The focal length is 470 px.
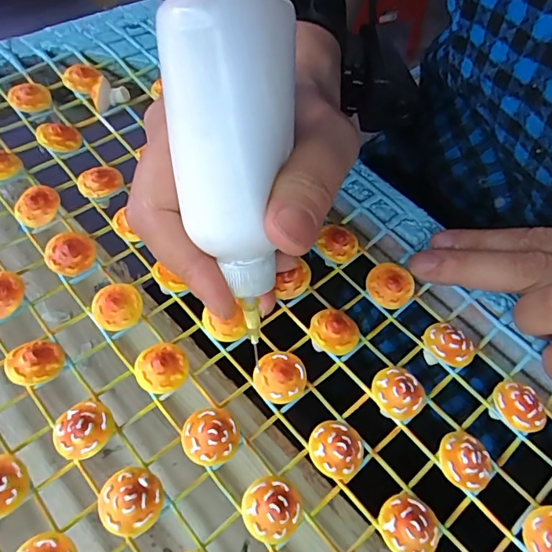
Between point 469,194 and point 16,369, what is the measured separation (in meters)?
0.246

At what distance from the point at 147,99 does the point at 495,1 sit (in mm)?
177

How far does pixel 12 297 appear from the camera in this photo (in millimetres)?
185

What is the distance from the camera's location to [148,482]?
0.510ft

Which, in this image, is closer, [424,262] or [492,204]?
[424,262]

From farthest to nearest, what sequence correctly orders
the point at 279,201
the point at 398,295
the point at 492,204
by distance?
the point at 492,204
the point at 398,295
the point at 279,201

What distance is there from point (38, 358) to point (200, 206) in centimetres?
9.1

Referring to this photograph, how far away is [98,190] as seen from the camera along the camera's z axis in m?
0.218

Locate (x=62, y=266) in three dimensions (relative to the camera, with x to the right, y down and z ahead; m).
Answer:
(-0.089, -0.004, 0.195)

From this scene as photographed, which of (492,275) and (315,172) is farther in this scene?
(492,275)

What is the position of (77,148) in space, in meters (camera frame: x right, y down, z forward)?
(-0.100, -0.064, 0.235)

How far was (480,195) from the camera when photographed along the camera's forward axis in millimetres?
267

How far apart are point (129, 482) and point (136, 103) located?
0.643 ft

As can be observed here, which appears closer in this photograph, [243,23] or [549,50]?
[243,23]

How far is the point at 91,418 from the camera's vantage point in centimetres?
16.3

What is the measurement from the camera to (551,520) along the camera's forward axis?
15.6 cm

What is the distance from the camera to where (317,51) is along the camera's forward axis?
216 millimetres

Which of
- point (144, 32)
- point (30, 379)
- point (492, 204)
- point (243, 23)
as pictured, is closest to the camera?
point (243, 23)

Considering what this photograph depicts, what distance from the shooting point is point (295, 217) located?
12.8cm

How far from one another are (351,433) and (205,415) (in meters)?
0.053

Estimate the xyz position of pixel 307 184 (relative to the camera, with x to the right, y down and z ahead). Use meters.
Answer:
(0.009, -0.026, 0.135)

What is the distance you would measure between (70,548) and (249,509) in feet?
0.182

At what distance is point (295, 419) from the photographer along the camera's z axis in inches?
6.94
